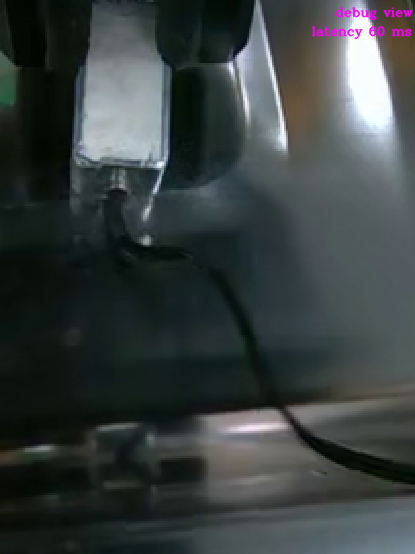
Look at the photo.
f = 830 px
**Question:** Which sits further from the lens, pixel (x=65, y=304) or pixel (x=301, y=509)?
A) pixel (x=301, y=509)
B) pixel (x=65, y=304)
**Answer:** B)

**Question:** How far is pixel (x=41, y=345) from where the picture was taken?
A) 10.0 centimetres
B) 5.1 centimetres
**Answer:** A)

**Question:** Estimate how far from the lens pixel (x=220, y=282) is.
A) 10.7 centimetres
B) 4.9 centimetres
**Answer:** A)

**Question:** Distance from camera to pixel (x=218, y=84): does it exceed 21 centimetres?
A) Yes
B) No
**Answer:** B)

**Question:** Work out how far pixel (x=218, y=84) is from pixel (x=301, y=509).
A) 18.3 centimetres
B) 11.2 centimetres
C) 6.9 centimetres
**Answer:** C)

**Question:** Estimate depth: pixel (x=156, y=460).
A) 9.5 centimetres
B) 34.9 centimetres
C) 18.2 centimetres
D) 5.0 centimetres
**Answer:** A)

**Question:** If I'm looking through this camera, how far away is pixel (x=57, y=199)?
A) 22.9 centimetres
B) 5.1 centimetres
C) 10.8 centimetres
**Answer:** C)

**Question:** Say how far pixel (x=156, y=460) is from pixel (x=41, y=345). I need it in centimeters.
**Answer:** 2.0 centimetres.

